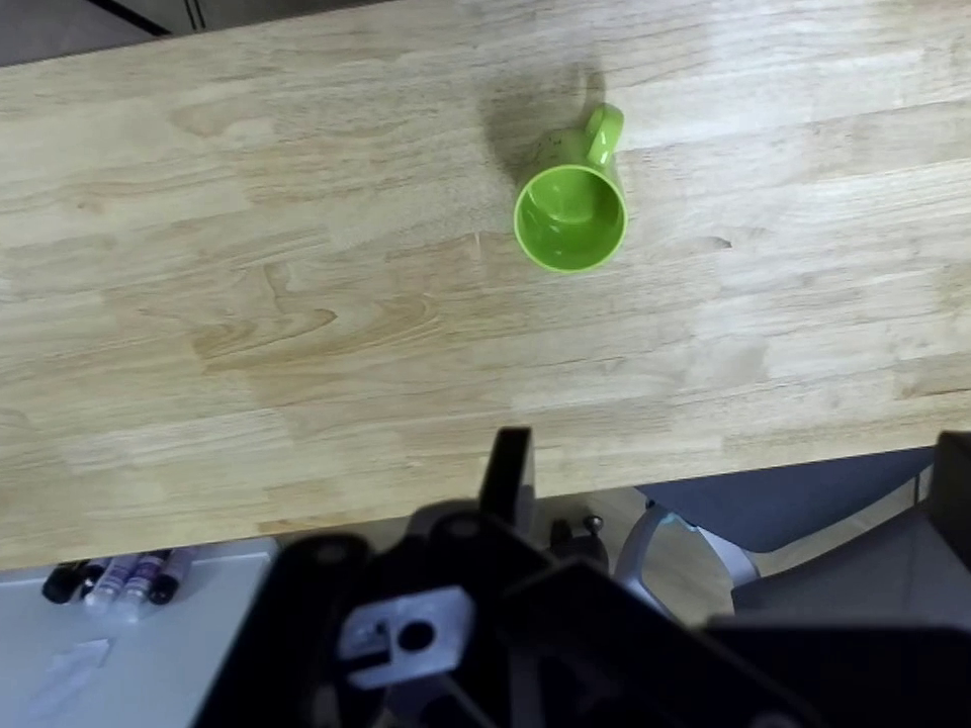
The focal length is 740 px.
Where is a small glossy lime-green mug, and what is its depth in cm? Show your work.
Position in the image: (568, 210)
Endpoints: (567, 130), (572, 271)
Apparent span = √((572 - 567)² + (271 - 130)²) = 141 px
Actual span ≈ 11.4 cm
Distance = focal length · actual span / apparent span = 740 · 11.4 / 141 = 59.8 cm
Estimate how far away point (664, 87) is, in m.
0.59
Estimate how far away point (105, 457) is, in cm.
78.3
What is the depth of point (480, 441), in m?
0.79
